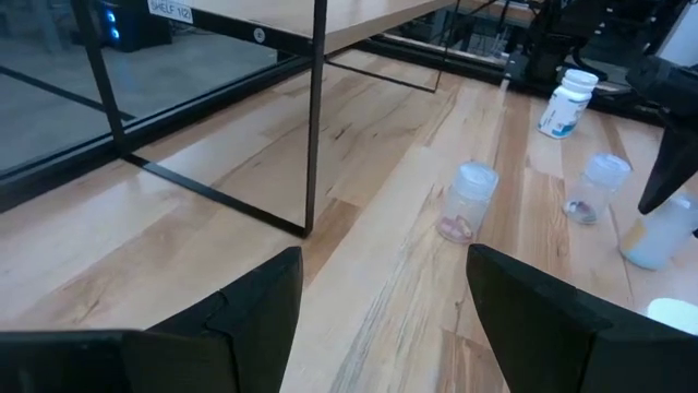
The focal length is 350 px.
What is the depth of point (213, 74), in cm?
270.8
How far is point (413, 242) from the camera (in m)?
0.29
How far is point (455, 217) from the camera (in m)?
0.29
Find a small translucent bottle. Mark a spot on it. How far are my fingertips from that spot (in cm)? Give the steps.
Where the fingertips would meet: at (385, 262), depth ≈ 11.0 cm
Small translucent bottle: at (604, 175), depth ≈ 31.3 cm
Ahead = object depth − fingertip depth = 31.3 − 11.0 = 20.3 cm
Right of the fingertips ≈ 21.6 cm
Down from the fingertips ≈ -4.2 cm
Total distance = √(ahead² + right² + down²) = √(20.3² + 21.6² + (-4.2)²) = 29.9 cm
